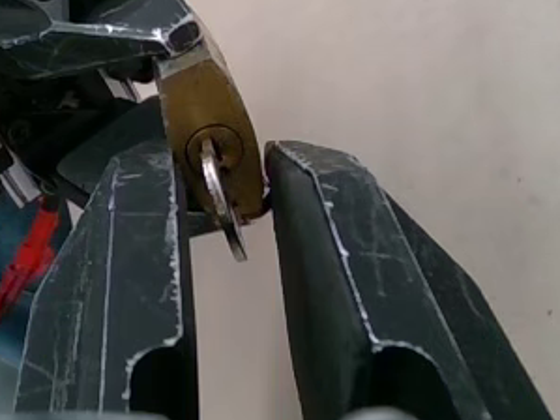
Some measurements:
Of the padlock at [205, 120] and point [145, 235], which has the smaller depth? Answer: point [145, 235]
Of the key at [220, 203] and point [45, 353], which has the smaller depth? Answer: point [45, 353]
Of point [199, 74] and point [407, 57], which has the smaller depth? Answer: point [199, 74]
Of point [508, 23] and point [79, 274], which has the smaller depth? Answer: point [79, 274]
Estimate how far from the lens point [523, 143] is. Round it. Answer: 8 inches
What's the straight distance from point [523, 143] over to the key at [220, 203]? Round it. Answer: 5 inches
In the actual world, the padlock at [205, 120] is how far from point [407, 57]? Round it. Answer: 7 inches
What's the spatial distance between point [508, 23] and point [45, 353]? Round it. Answer: 8 inches
